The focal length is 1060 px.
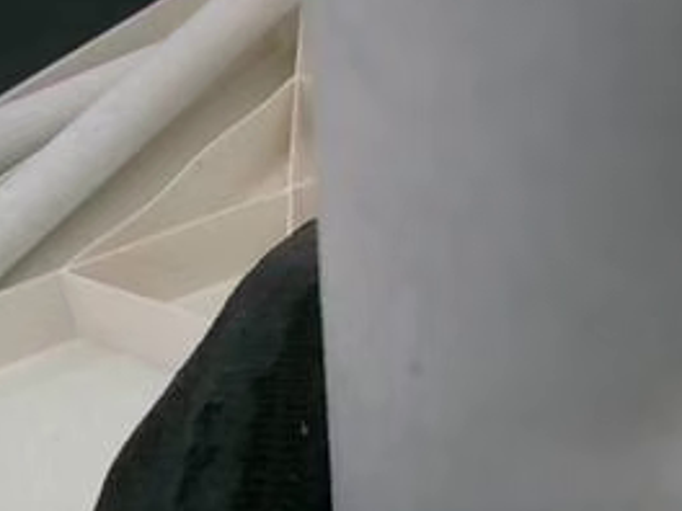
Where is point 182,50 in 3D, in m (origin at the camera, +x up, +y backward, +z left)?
(0.104, -0.546, 0.080)

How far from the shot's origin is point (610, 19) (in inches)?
1.87

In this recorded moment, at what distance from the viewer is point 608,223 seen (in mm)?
53

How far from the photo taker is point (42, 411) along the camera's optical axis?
409 millimetres

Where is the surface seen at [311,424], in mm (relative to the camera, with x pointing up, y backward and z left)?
(-10, -68, 2)

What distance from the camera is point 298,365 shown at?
0.072 metres

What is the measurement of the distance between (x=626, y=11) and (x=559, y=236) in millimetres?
13

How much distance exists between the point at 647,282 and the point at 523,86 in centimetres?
1.2

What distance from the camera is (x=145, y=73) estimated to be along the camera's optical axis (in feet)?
1.766

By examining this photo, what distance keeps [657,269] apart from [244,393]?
0.094 ft

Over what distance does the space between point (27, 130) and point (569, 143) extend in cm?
48.2

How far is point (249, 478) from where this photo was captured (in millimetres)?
65

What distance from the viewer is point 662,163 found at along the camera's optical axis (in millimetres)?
51

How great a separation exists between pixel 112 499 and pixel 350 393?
1.8 cm

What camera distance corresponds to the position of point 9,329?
17.10 inches

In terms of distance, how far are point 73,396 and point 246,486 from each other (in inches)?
14.14

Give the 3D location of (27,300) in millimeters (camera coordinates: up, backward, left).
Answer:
(-16, -439, 120)

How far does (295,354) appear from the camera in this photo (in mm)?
73
